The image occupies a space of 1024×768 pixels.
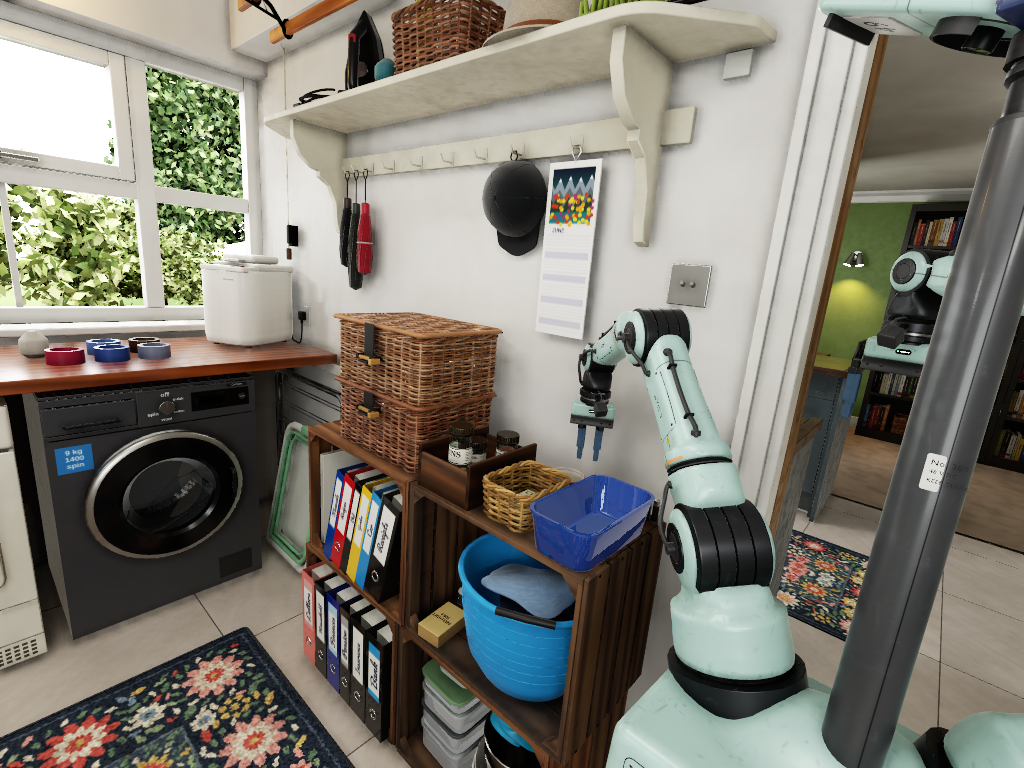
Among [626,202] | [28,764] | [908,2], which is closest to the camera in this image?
[908,2]

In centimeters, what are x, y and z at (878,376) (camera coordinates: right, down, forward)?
(345.3, -7.1, 461.4)

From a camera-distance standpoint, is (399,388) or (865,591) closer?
(865,591)

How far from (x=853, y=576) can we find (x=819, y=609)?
42.7 cm

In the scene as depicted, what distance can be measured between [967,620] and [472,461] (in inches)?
94.71

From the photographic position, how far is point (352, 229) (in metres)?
1.779

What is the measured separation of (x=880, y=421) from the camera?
465.4 cm

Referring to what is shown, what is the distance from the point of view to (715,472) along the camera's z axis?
60.6 cm

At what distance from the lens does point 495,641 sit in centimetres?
98.8

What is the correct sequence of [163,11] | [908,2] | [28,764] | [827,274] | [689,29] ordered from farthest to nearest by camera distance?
[163,11], [28,764], [827,274], [689,29], [908,2]

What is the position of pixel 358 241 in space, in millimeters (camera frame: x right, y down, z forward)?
(-549, -510, 1752)

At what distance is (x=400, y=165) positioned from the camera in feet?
5.344

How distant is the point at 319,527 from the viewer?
1558 millimetres

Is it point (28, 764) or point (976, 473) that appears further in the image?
point (976, 473)

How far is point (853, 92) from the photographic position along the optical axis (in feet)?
2.707

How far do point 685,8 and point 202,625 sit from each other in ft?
7.316

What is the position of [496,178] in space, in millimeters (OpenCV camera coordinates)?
(-39, -522, 1244)

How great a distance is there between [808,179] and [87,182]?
246.3cm

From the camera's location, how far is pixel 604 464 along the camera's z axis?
1.259 m

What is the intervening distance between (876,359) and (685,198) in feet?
1.635

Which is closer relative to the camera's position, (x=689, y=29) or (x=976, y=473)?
(x=689, y=29)

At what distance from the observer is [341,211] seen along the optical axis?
1.889 meters

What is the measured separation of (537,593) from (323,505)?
80.7 cm
